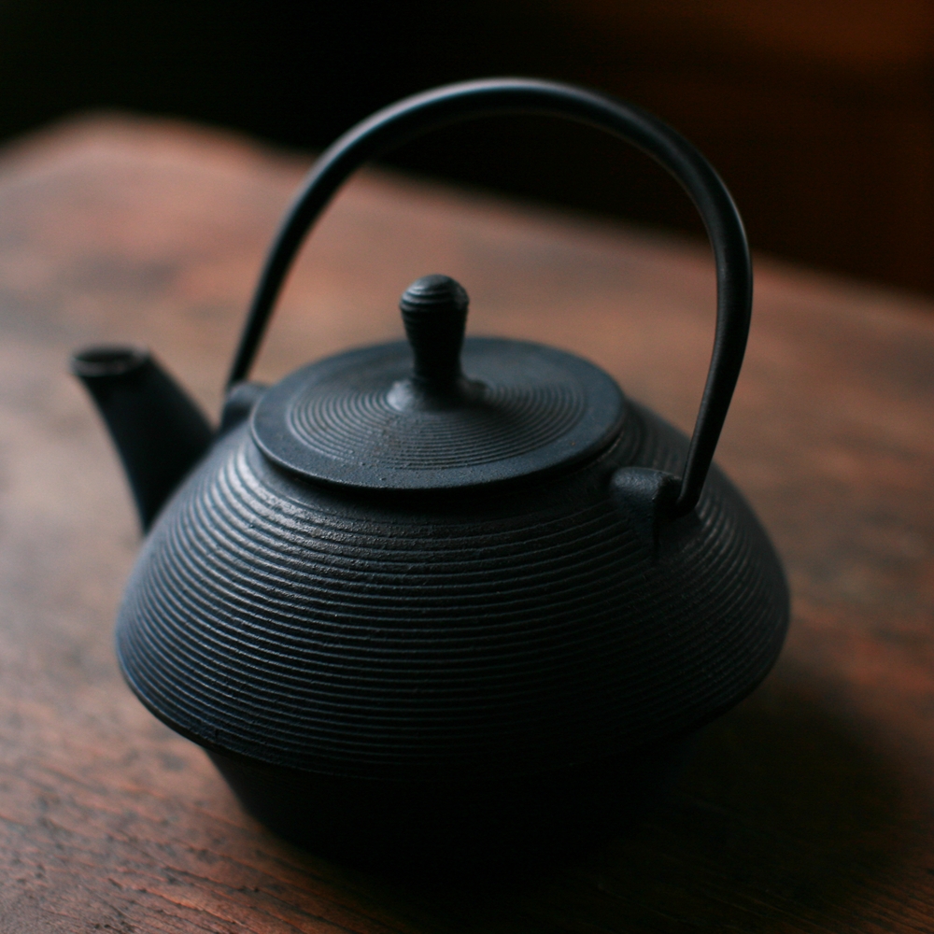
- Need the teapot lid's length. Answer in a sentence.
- It's 8.8 centimeters long.
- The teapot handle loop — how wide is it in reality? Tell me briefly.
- Around 10.8 centimeters, I'd say.
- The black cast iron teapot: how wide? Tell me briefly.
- Maybe 16.2 centimeters.
